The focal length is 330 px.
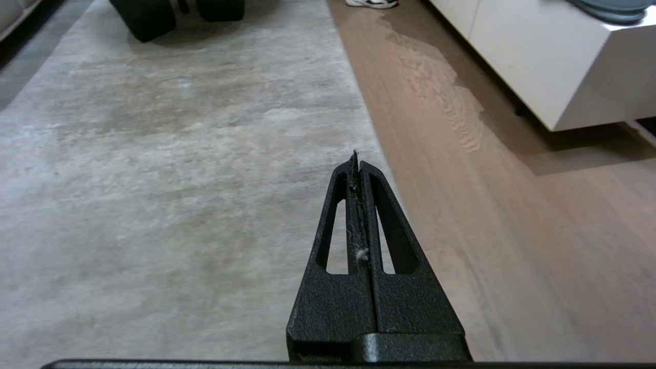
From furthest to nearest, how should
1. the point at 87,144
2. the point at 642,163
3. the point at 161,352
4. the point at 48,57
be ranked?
1. the point at 48,57
2. the point at 87,144
3. the point at 642,163
4. the point at 161,352

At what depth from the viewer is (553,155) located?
3.403ft

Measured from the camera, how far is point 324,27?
1664mm

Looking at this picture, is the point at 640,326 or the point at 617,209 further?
the point at 617,209

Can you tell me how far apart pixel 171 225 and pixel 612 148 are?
1.378 metres

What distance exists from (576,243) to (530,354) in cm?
34.7

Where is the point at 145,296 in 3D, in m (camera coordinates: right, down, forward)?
(-0.432, 0.254, 0.786)

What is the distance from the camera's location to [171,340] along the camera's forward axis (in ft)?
2.366

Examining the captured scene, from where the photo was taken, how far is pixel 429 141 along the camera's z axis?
43.19 inches

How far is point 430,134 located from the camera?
1.123 m

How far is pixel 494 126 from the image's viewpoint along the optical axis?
1.134m

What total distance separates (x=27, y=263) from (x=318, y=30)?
1.462m

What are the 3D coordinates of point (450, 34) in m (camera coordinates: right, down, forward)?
(0.601, -0.754, 1.582)

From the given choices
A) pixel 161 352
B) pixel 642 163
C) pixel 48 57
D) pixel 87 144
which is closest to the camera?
pixel 161 352

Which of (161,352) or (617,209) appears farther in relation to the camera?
(617,209)

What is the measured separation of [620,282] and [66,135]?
1.737 metres

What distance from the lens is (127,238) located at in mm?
894

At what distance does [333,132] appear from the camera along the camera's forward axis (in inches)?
44.84

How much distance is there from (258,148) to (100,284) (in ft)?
1.896

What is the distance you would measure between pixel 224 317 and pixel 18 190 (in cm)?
83.3

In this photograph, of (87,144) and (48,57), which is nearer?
(87,144)

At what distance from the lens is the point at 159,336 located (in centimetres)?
72.7

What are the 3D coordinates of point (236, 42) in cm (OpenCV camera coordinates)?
(-43.4, -71.5, 159.1)
